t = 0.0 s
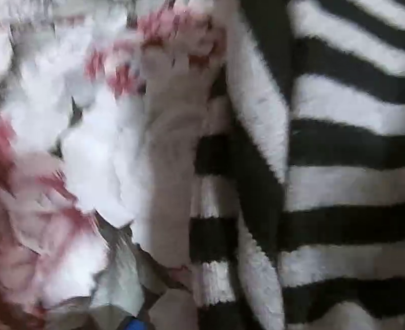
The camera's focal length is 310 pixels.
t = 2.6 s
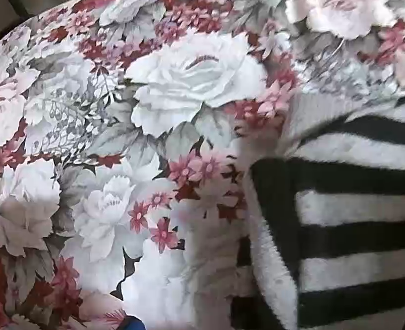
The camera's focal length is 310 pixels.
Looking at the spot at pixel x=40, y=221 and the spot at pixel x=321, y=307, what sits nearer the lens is the spot at pixel x=321, y=307.
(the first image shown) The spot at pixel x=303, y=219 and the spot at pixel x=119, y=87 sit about 11.1 centimetres from each other.
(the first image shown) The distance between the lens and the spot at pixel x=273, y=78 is 10.2 centimetres.
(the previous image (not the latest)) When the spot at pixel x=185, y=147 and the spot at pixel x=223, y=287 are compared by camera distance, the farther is the spot at pixel x=185, y=147.
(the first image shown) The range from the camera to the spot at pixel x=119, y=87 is 15.2 centimetres.
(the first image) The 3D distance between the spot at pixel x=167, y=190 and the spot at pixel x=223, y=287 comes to 5.3 centimetres.
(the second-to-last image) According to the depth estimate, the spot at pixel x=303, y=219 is 9.2 centimetres from the camera.
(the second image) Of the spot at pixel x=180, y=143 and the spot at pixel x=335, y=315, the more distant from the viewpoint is the spot at pixel x=180, y=143.
